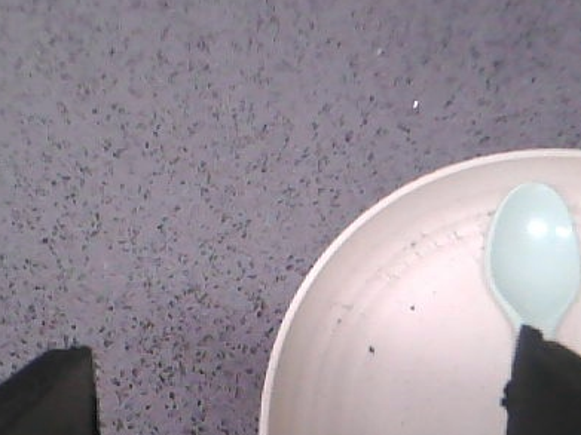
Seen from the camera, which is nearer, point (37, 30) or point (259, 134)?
point (259, 134)

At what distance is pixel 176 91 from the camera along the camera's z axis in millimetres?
330

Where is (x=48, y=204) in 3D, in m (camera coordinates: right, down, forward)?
(-0.103, -0.006, 0.311)

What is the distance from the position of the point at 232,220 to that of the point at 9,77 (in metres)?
0.135

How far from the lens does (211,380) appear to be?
0.887ft

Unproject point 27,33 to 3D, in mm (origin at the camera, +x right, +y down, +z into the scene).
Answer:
(-127, -89, 356)

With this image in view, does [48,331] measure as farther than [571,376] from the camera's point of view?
Yes

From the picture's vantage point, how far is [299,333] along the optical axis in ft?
0.819

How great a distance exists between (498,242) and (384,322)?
2.03 inches

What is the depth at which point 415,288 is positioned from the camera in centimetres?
27.3

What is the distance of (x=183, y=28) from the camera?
0.345m

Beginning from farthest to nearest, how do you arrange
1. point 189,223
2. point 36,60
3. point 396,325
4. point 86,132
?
point 36,60, point 86,132, point 189,223, point 396,325

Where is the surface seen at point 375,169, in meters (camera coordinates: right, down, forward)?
(0.035, -0.020, 0.301)

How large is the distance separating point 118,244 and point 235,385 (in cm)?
7.8

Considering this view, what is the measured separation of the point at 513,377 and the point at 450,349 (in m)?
0.157

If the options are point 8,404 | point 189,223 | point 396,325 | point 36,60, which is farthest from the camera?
point 36,60

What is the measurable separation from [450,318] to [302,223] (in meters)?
0.070

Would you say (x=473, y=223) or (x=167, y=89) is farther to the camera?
(x=167, y=89)

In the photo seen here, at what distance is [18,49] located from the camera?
35.2 cm

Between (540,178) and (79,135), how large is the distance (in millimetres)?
195

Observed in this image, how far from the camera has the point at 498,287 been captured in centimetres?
26.3

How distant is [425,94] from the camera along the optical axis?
12.33 inches

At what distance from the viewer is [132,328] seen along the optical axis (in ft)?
0.925
